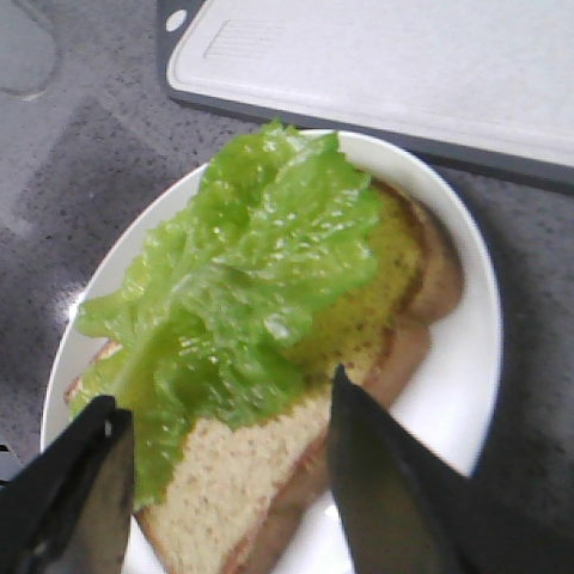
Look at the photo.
(1) Give the lateral move that would center the gripper on the lettuce at column 243, row 275.
Solution: Right by 0.5 cm.
(2) What is the depth gap between the gripper fingertips and the lettuce at column 243, row 275, along the approach direction only?
[a] 31.1 cm [b] 15.4 cm [c] 7.7 cm
Solution: c
